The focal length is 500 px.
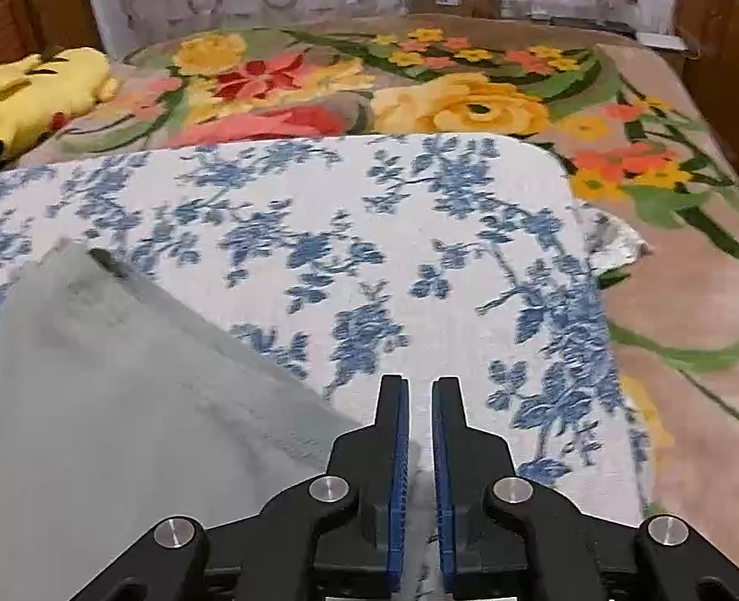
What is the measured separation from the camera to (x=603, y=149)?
2.315ft

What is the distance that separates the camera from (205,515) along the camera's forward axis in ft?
0.51

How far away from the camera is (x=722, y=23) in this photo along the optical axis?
1151 millimetres

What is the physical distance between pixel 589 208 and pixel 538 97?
1.063 ft

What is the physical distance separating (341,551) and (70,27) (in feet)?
7.58

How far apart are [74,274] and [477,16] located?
61.85 inches

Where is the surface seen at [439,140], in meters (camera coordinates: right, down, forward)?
(0.039, -0.090, 0.278)

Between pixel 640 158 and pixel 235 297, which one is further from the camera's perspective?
pixel 640 158

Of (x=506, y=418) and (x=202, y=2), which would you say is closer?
(x=506, y=418)

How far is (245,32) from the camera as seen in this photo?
119.2 cm

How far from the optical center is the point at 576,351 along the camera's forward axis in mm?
179

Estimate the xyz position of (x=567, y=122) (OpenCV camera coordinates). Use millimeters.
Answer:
(324, -294, 767)

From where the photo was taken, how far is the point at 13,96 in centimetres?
79.4

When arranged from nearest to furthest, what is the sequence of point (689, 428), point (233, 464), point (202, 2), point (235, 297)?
point (233, 464), point (235, 297), point (689, 428), point (202, 2)

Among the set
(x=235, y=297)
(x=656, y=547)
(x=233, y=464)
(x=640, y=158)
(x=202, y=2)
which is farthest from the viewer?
(x=202, y=2)

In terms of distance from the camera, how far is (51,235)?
10.51 inches

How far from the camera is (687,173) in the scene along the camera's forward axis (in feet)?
2.11

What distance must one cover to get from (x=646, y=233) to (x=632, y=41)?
0.79 meters

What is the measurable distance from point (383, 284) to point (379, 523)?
139 mm

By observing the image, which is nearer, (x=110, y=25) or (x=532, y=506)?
(x=532, y=506)

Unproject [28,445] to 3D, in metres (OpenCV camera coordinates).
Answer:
(-0.145, 0.063, 0.175)

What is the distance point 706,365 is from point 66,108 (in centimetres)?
118.9

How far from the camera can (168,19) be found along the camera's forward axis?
1775mm
